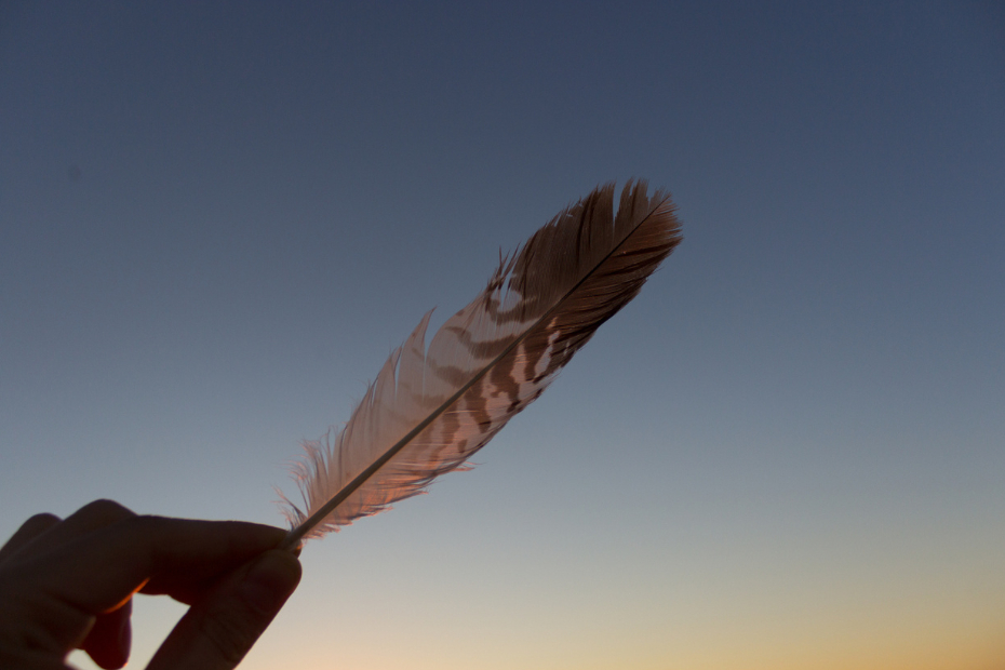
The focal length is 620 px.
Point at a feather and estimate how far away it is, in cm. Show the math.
Position in the image: (484, 359)
Edge pixels: (286, 537), (666, 193)
Apparent span = √((666 − 286)² + (537 − 193)²) = 513 px
Actual span ≈ 14.5 cm
Depth = focal length × actual span / apparent span = 620 × 14.5 / 513 = 17.5 cm
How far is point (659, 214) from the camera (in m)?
0.175
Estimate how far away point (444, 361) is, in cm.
18.4
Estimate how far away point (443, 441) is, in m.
0.173
